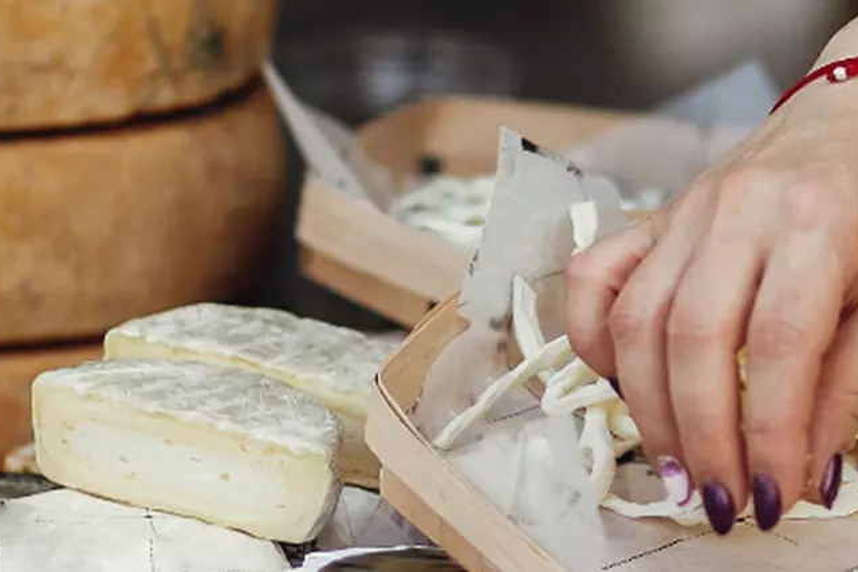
Tell me the distance between the camera and the white cheese slice at (192, 444). Answer in centimeters. 94
